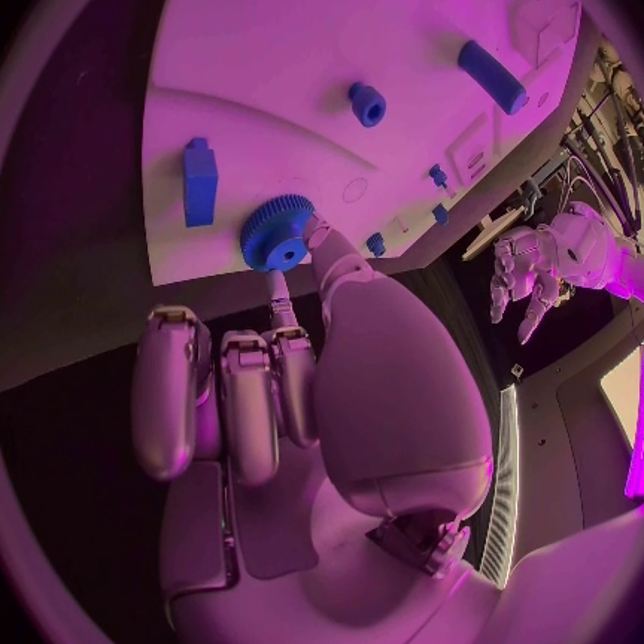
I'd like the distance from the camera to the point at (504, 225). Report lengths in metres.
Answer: 0.949
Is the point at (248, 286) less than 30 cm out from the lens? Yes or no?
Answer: yes
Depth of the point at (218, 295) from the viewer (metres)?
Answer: 0.176
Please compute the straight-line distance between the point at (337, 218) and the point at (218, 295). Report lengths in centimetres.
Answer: 12.5
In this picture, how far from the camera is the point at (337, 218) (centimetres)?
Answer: 16.7
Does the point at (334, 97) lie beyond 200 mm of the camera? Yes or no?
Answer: no
